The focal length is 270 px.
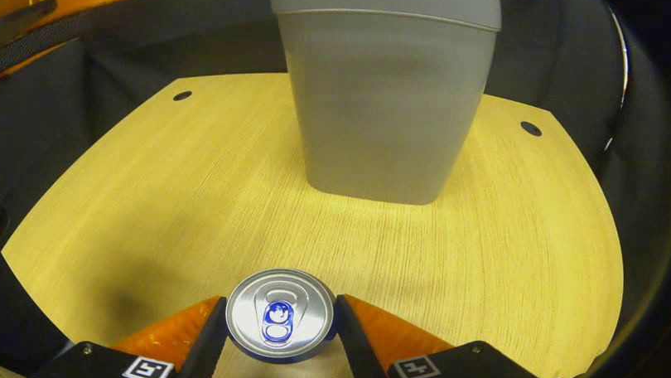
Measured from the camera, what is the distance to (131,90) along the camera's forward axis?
2.019 ft

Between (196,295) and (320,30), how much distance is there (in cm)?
30.0

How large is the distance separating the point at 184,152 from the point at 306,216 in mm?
257

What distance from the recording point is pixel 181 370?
0.205ft

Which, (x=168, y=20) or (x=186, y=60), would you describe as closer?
(x=168, y=20)

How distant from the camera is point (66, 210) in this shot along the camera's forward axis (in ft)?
0.90

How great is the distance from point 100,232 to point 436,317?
1.443 ft

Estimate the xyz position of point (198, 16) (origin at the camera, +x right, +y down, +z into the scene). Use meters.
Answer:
(-0.320, -0.511, 0.472)

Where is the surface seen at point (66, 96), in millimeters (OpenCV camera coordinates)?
(-914, -387, 498)

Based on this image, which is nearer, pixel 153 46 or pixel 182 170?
pixel 182 170

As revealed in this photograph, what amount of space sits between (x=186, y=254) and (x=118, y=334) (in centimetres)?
14.3

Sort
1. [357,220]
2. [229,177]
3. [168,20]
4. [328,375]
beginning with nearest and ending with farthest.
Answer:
[328,375]
[357,220]
[229,177]
[168,20]

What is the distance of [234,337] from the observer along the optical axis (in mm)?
108

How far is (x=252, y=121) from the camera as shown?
45.0cm

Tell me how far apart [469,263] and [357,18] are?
286mm

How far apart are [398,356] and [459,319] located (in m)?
0.18

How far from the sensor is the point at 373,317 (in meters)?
0.12

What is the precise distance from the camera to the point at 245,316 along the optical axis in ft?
0.38

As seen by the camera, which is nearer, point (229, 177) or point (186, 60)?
point (229, 177)

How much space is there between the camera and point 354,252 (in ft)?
0.89

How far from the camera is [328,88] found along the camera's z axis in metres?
0.22

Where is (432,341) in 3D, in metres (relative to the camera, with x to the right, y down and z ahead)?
(0.049, 0.076, 0.096)

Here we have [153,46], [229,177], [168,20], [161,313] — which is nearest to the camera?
[161,313]
